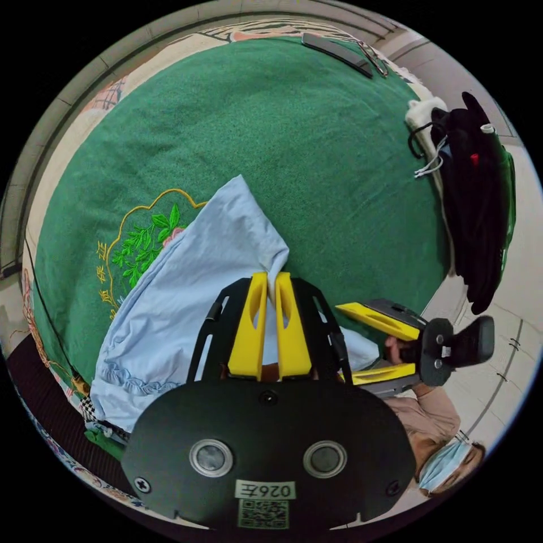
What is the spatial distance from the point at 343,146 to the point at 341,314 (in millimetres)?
274

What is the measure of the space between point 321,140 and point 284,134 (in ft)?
0.189

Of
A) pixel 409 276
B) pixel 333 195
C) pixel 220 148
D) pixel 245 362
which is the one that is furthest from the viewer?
pixel 409 276

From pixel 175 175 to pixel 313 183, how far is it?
190mm

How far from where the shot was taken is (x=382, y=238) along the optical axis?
241 mm

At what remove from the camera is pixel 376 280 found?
0.851 feet

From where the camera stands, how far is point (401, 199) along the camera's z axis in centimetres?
23.0

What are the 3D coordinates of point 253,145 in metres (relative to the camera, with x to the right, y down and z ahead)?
(-0.027, -0.175, 0.170)

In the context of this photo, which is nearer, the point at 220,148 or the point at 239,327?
the point at 239,327

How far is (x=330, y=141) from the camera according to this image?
7.26 inches

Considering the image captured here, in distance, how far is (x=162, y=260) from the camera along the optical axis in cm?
17.8

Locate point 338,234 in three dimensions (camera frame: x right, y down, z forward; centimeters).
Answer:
(9.7, -6.3, 22.4)

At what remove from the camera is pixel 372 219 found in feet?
0.751

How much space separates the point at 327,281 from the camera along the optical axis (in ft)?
0.785

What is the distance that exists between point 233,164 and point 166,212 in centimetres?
10.8

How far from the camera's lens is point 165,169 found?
0.158 meters

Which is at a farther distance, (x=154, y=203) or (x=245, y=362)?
(x=154, y=203)

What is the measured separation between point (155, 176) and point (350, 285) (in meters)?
0.342

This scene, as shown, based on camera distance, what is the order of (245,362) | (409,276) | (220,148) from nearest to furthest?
(245,362)
(220,148)
(409,276)

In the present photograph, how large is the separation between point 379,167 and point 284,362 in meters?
0.327

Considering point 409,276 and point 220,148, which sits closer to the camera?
point 220,148

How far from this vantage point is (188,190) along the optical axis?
17.1cm

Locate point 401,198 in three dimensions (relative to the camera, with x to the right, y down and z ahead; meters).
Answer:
(0.250, -0.152, 0.230)
